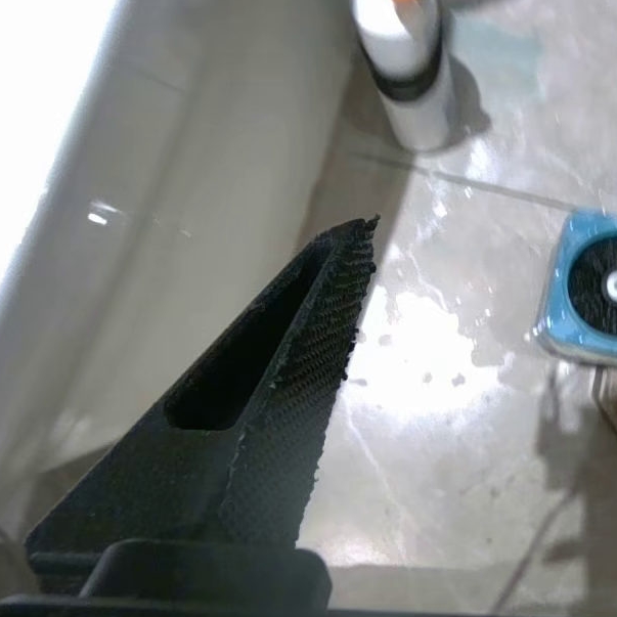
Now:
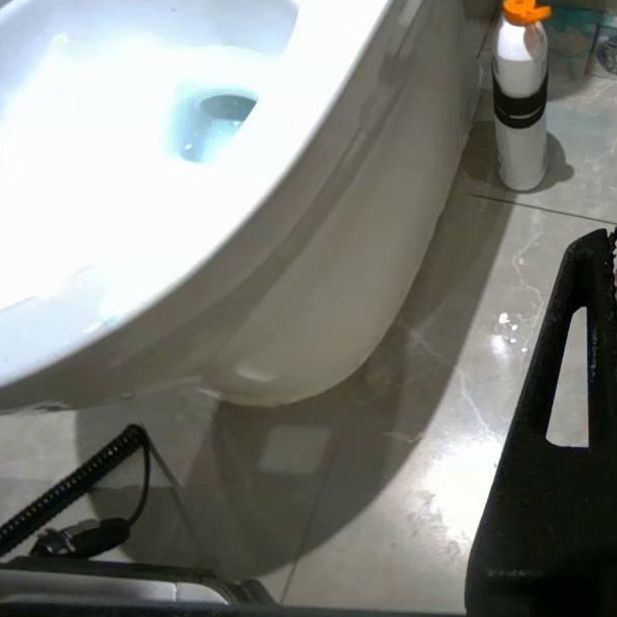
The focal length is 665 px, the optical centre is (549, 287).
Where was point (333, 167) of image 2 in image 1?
[44, 372]
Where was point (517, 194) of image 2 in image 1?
[416, 156]
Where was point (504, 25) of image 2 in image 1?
out of view
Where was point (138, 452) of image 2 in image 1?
out of view
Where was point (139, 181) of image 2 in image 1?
out of view
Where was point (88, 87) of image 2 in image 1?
out of view
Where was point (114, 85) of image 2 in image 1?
out of view
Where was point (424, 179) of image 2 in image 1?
[283, 158]
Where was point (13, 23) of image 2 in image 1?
out of view
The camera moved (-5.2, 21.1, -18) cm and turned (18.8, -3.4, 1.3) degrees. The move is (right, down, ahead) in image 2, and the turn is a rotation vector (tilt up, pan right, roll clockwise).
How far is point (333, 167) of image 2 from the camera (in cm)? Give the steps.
Match in image 1: (44, 372)
Lens distortion: too large to triangulate
Depth by eye ≈ 44.4 cm
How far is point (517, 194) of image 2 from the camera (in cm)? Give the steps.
Match in image 1: (416, 156)
Lens distortion: small
Without the rotation = (416, 156) rotated by (-18.8, 3.4, -1.3) degrees = (458, 379)
Parallax in y = 379 - 194 = 185 px
Pixels from centre = 379 - 287 = 92 px
Depth = (focal length * move down - pixels from centre * move ahead) / parallax = (665 * 21.1 - 92 * (-18)) / 185 = (14031.5 - (-1656)) / 185 = 15687.5 / 185 = 84.8 cm
